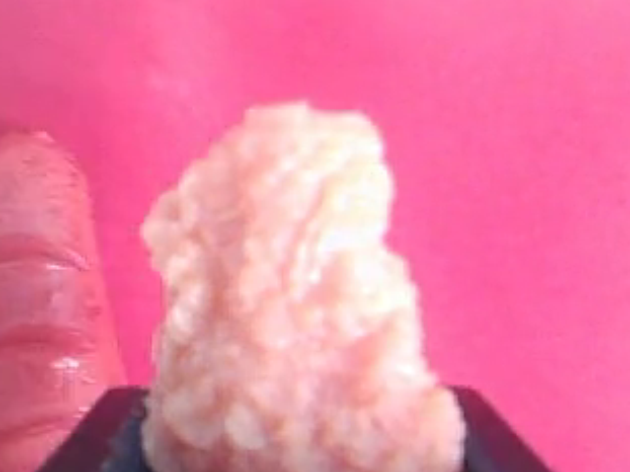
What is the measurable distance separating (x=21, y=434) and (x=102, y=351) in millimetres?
20

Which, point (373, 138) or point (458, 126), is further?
point (458, 126)

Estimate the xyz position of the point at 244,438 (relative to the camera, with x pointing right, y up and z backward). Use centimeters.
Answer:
(-0.7, -2.0, -10.1)

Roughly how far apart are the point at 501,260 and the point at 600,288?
0.02 metres

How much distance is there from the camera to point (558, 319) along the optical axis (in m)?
0.18

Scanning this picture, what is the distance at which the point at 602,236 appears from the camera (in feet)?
0.57

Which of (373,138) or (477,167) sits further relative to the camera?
(477,167)

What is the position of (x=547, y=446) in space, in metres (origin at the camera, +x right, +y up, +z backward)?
(0.041, -0.037, -0.182)

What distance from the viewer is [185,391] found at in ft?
0.34

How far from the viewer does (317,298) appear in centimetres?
10.3

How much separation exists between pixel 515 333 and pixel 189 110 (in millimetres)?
72

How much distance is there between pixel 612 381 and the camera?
0.18 m

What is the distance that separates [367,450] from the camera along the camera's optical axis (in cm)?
10.0

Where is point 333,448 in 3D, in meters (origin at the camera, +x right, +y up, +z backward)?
(0.002, -0.021, -0.100)

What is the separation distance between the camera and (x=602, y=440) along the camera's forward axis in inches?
7.07

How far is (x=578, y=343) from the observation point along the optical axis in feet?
0.58

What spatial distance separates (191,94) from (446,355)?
0.07m

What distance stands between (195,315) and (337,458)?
0.02m

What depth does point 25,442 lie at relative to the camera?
0.18 m

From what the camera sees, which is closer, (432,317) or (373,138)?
(373,138)

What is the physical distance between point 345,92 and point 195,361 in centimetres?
8.5
